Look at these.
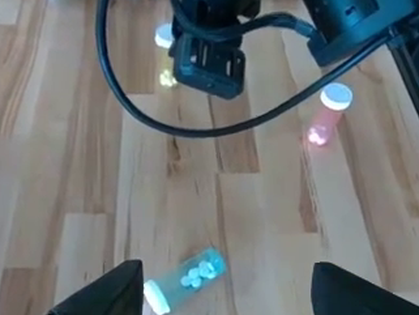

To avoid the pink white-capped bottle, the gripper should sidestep left.
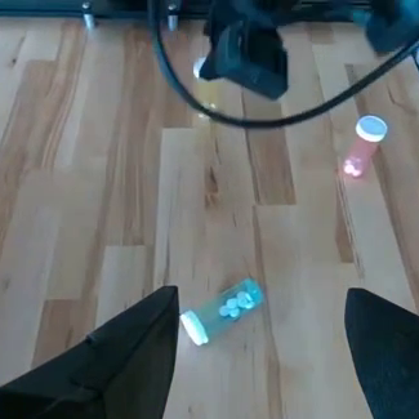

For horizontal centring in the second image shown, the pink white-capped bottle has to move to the left.
